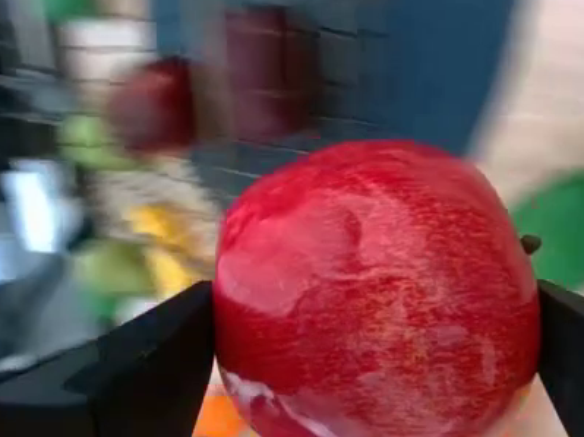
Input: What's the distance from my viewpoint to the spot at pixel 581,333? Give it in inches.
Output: 3.1 inches
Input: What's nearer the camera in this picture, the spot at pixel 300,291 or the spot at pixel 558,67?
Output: The spot at pixel 300,291
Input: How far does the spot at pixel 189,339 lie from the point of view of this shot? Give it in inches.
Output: 3.4 inches
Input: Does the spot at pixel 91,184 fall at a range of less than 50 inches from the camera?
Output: Yes
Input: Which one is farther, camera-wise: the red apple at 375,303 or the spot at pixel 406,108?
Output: The spot at pixel 406,108
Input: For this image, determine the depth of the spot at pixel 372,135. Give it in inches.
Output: 11.3 inches
